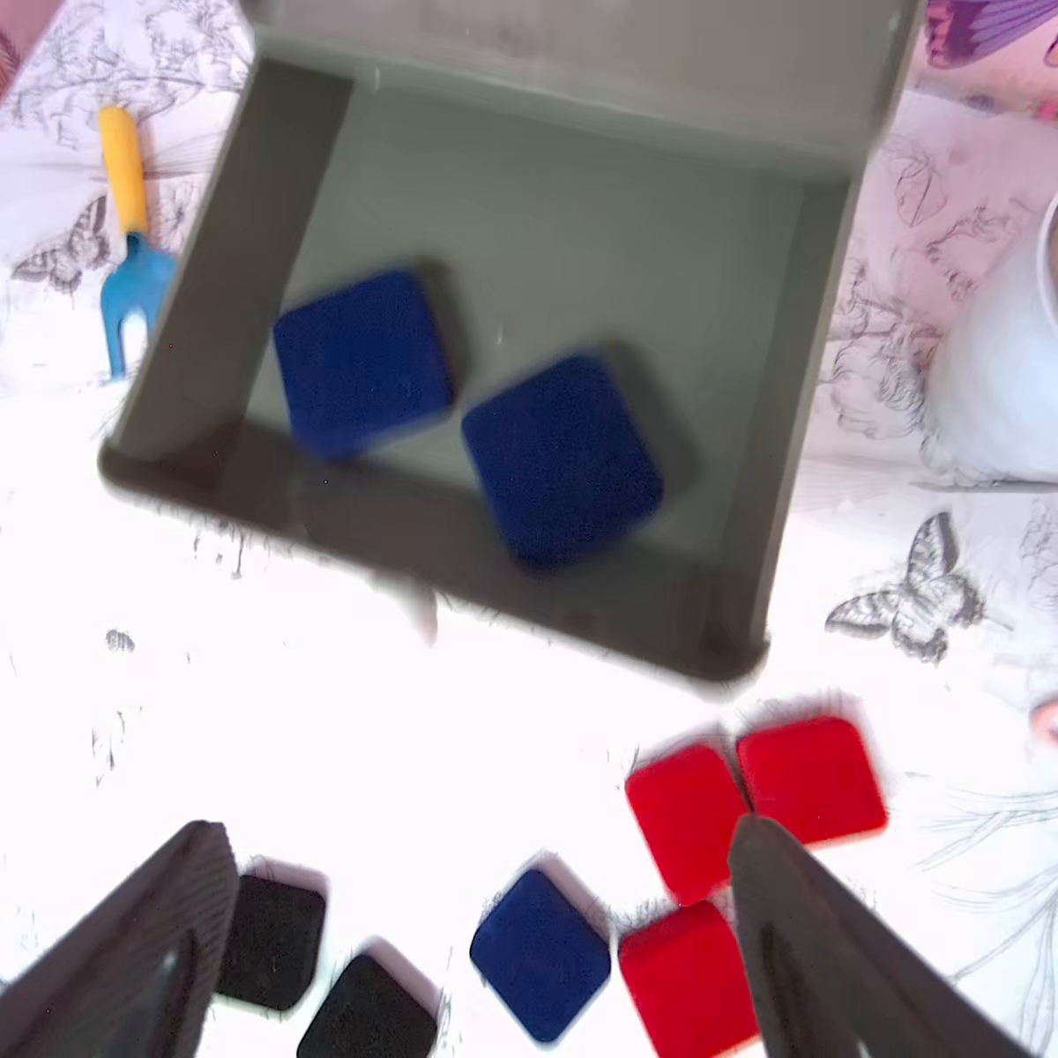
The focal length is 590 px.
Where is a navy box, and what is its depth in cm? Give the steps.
Location: (540, 955)
Opposite edges: (499, 994), (583, 916)
Size in pixels = √((583 − 499)² + (994 − 916)²) = 115 px
True size ≈ 5.5 cm
Depth = focal length × true size / size in pixels = 590 × 5.5 / 115 = 28.2 cm
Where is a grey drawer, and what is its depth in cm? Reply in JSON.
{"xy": [217, 258], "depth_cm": 20.6}
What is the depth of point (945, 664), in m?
0.317
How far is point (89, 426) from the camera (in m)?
0.420
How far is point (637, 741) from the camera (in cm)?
33.2
